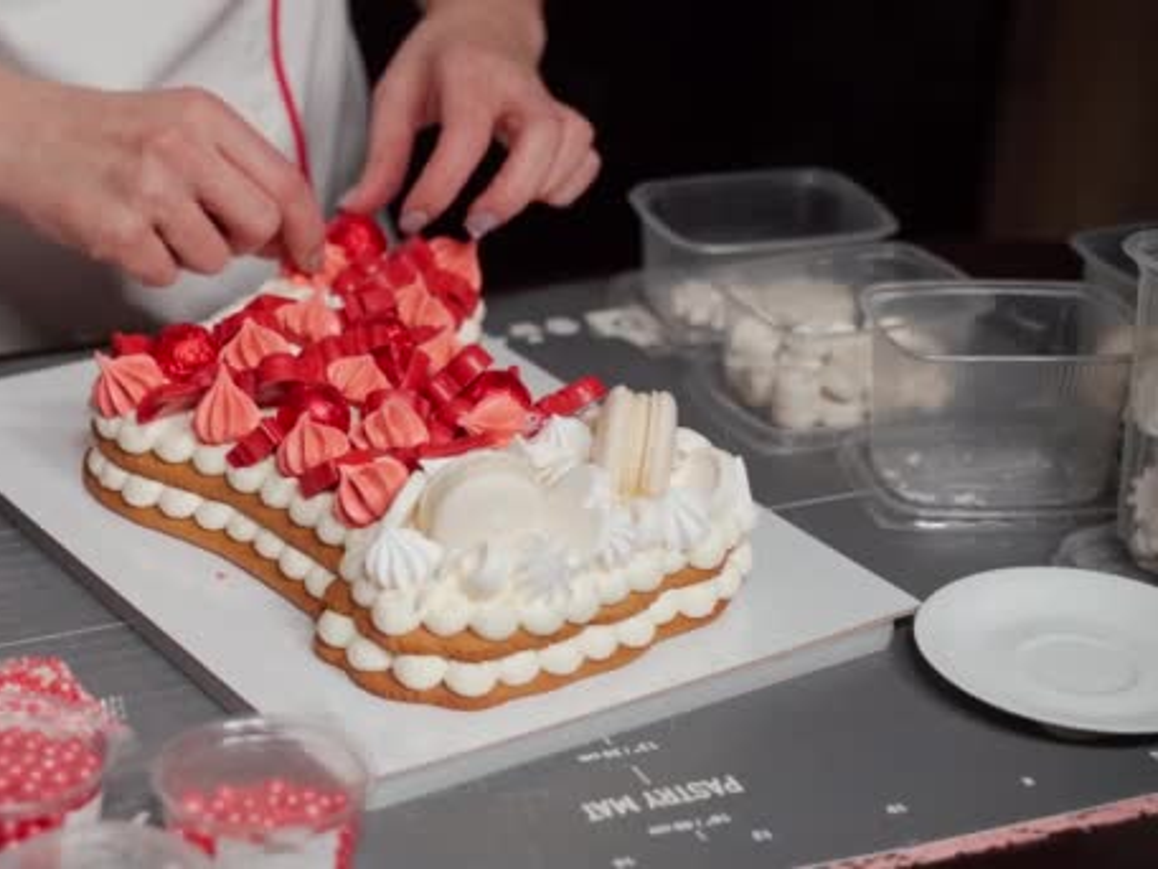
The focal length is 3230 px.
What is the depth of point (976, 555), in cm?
132.0
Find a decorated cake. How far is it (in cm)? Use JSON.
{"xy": [420, 481], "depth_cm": 121.8}
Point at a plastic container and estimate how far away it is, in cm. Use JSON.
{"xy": [994, 402], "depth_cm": 136.1}
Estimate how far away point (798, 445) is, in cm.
141.9
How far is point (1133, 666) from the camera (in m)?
1.23
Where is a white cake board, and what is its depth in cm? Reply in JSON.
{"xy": [272, 633], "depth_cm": 123.7}
